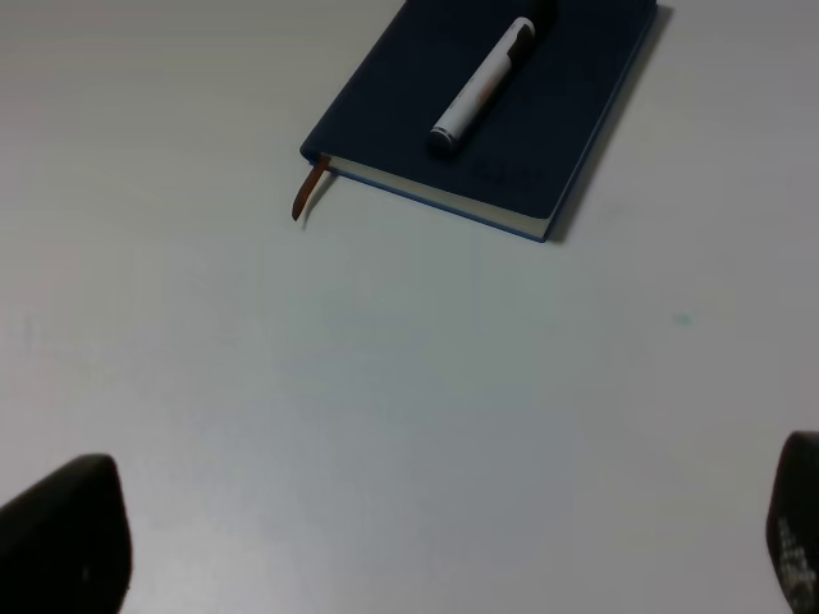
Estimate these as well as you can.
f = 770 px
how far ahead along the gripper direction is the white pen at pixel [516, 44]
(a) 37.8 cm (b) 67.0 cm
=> a
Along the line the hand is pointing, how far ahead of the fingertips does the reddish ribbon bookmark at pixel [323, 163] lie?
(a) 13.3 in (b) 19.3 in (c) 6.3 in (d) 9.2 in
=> a
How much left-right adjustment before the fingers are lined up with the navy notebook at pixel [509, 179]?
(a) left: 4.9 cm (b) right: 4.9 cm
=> b
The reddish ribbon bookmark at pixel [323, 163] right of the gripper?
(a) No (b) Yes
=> a
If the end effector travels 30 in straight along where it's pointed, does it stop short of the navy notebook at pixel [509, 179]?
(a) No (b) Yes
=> a
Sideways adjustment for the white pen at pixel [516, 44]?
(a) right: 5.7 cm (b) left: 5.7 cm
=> a
